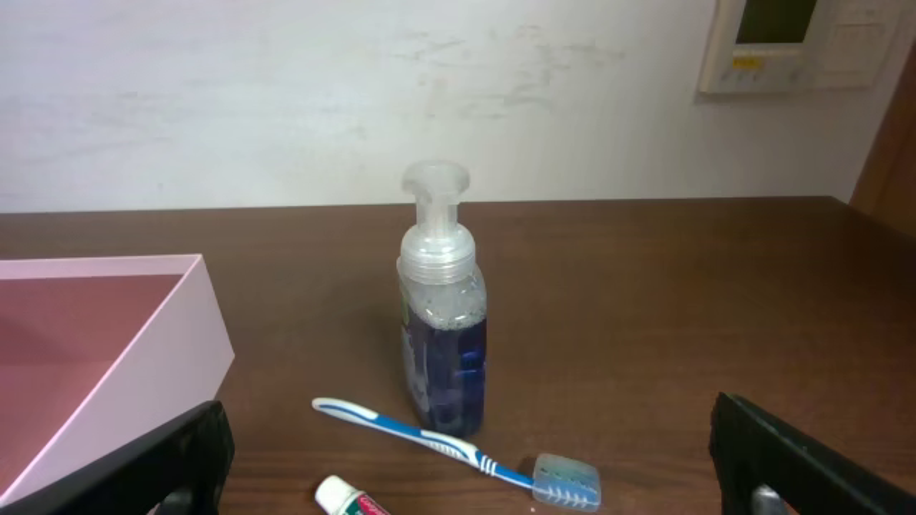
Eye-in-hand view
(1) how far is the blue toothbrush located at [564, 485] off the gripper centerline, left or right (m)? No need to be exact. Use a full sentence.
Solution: Lining my fingers up with the blue toothbrush located at [564, 485] takes a sideways move of 0.06 m right.
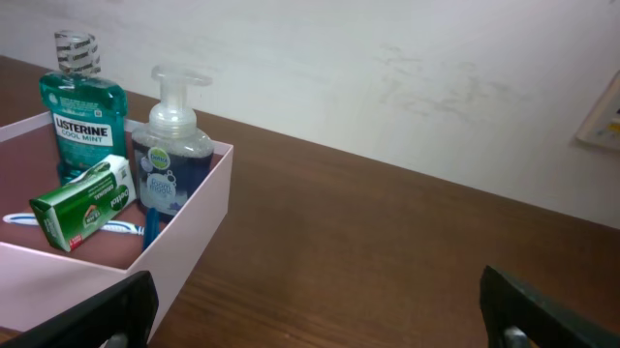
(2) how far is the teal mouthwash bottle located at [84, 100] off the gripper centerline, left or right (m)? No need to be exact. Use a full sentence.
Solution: Lining my fingers up with the teal mouthwash bottle located at [84, 100] takes a sideways move of 0.22 m left.
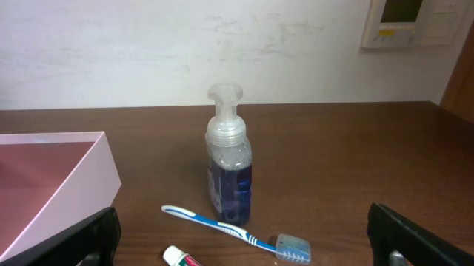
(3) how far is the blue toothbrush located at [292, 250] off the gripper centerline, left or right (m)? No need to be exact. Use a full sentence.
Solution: Lining my fingers up with the blue toothbrush located at [292, 250] takes a sideways move of 0.06 m right.
